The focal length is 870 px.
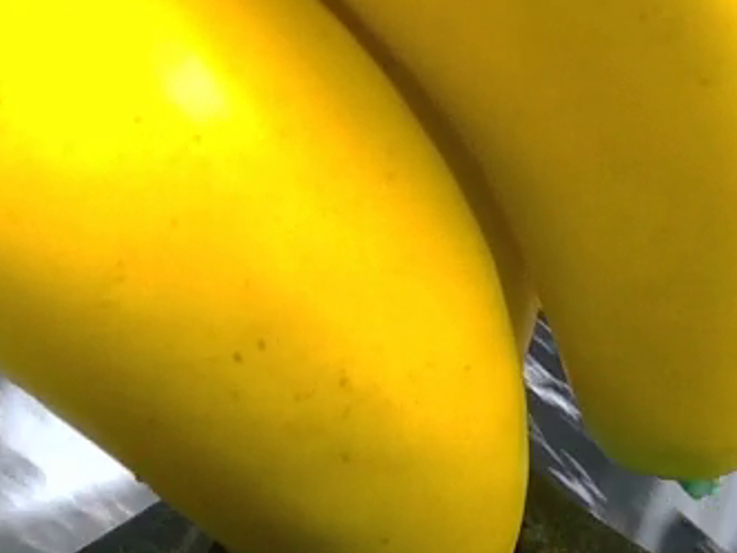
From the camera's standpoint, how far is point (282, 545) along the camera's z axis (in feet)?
0.263

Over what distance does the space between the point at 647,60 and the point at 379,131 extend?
2.1cm

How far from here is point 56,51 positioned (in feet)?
0.187

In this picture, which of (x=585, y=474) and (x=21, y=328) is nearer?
(x=21, y=328)

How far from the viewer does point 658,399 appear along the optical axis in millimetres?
95

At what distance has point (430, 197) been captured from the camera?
0.075 m

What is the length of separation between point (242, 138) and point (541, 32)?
0.94 inches

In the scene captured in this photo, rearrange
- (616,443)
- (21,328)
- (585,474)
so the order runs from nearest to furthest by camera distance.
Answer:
(21,328) < (616,443) < (585,474)

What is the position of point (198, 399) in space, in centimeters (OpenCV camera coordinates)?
(-1.3, 1.0, 6.7)

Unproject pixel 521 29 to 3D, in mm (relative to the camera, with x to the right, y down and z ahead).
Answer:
(12, -19, 67)

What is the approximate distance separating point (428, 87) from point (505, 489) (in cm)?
4.2

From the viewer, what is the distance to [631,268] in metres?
0.081

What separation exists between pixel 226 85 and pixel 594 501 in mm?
558

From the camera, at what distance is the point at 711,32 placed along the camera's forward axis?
0.063 metres

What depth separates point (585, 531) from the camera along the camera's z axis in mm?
94

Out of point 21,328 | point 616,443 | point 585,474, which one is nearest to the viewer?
point 21,328

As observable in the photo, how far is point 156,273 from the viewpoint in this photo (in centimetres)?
6.1

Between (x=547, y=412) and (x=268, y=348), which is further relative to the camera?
(x=547, y=412)

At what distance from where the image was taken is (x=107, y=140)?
0.058 metres

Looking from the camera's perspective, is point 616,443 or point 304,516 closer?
point 304,516

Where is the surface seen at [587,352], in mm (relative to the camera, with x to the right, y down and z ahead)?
(24, 8, 94)
